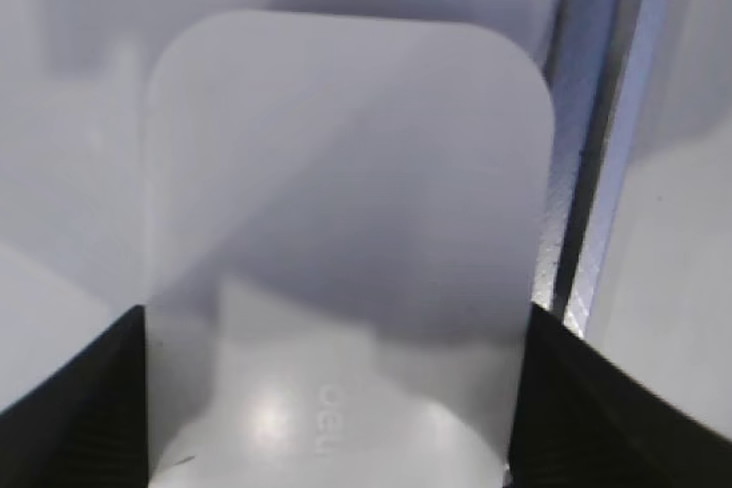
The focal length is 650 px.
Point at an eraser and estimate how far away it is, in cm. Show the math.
Location: (347, 218)
Opposite edges: (154, 280), (531, 283)
Span in the image = √((531 − 154)² + (283 − 280)²) = 377 px
Actual span ≈ 5.9 cm
Depth = focal length × actual span ÷ span in the image = 650 × 5.9 ÷ 377 = 10.2 cm
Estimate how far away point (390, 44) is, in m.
0.096
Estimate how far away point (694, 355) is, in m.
0.155
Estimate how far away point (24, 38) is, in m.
0.126
